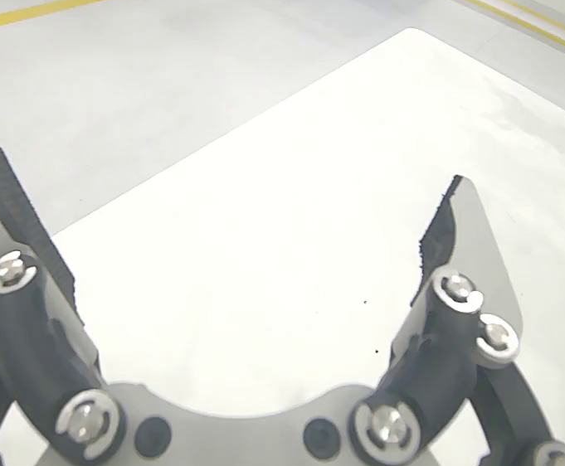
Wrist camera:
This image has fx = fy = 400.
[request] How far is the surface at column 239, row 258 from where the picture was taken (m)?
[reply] 0.351 metres or so.
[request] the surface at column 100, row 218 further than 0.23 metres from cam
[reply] Yes.
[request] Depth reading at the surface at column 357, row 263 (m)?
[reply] Roughly 0.385 metres.
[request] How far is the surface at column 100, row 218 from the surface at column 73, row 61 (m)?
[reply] It's about 1.324 metres.
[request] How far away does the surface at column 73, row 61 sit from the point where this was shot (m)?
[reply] Somewhere near 1.324 metres.
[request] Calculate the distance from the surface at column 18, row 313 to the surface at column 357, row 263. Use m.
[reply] About 0.336 metres, straight-line.
